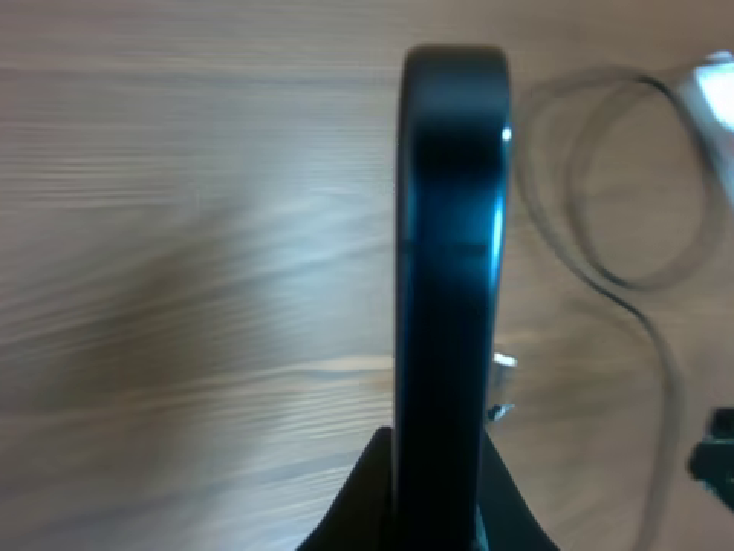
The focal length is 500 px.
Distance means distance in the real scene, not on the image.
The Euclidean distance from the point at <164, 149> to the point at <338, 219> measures 127mm.
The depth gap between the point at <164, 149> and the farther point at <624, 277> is 101mm.
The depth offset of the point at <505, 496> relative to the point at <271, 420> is -299mm.
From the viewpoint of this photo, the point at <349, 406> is 379mm away.
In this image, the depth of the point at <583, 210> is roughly 437mm.
